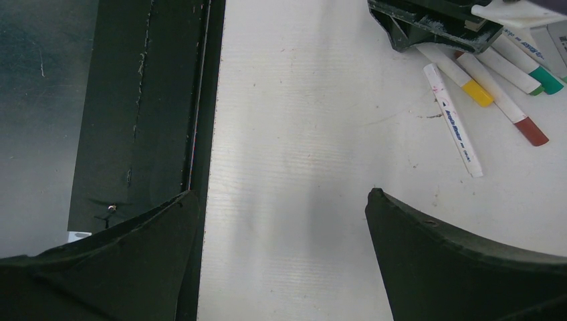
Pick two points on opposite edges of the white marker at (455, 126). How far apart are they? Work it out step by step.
Real size ~ 12.5 cm
Edge pixels: (428, 64), (478, 176)
Apparent size = sqrt((478 - 428)**2 + (176 - 64)**2) = 123 px
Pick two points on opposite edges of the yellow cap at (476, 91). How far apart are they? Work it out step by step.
Real size ~ 3.1 cm
Edge pixels: (467, 83), (490, 104)
Apparent size = sqrt((490 - 467)**2 + (104 - 83)**2) = 31 px
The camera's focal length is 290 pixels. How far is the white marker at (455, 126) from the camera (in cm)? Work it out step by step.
Distance from the camera = focal length * real size / apparent size = 290 * 12.5 / 123 = 29.5 cm
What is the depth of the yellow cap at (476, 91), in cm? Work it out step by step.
Distance from the camera = focal length * real size / apparent size = 290 * 3.1 / 31 = 29.0 cm
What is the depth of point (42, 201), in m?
0.332
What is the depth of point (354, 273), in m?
0.292
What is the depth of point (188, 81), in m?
0.324
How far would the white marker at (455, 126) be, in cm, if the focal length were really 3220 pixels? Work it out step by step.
Distance from the camera = focal length * real size / apparent size = 3220 * 12.5 / 123 = 327.2 cm
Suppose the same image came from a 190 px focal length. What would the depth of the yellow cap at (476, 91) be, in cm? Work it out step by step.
Distance from the camera = focal length * real size / apparent size = 190 * 3.1 / 31 = 19.0 cm
